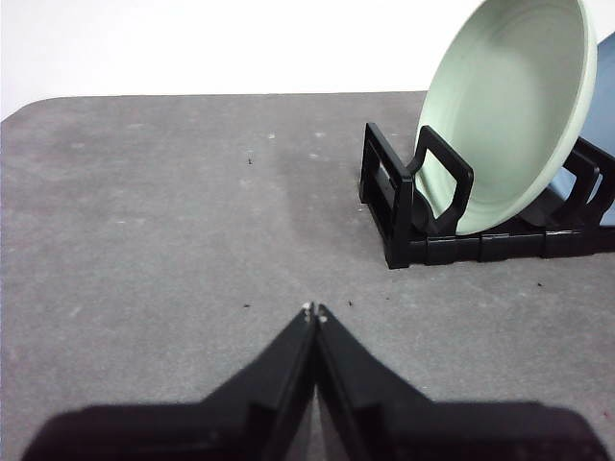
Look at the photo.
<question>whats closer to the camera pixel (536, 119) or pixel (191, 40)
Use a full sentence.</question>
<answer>Of the two, pixel (536, 119) and pixel (191, 40), the one nearest the camera is pixel (536, 119).</answer>
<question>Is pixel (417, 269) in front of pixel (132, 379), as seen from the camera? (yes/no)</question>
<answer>No.</answer>
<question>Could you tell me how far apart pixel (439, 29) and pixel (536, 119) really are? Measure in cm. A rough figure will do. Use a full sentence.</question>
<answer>The real-world distance between pixel (439, 29) and pixel (536, 119) is approximately 48 cm.</answer>
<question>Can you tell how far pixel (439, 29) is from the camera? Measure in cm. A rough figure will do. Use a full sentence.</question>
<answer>Pixel (439, 29) appears at a camera distance of 72 cm.</answer>
